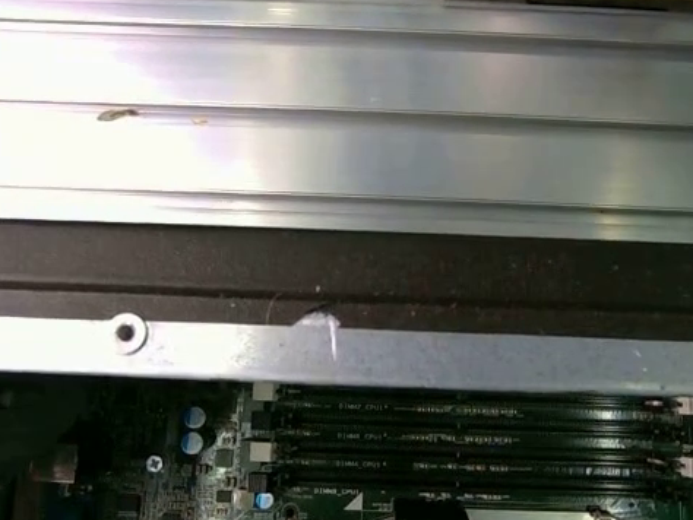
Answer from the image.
| measured depth of pixel (677, 133) (mm) | 254 |
| depth gap pixel (312, 149) vs pixel (322, 281) (mm) | 193 |
| Distance (pixel (312, 149), pixel (677, 133)) (mm) | 166 |
| pixel (13, 295) camera distance (mm) | 73 |
| which farther pixel (595, 111) vs pixel (247, 237) | pixel (595, 111) |
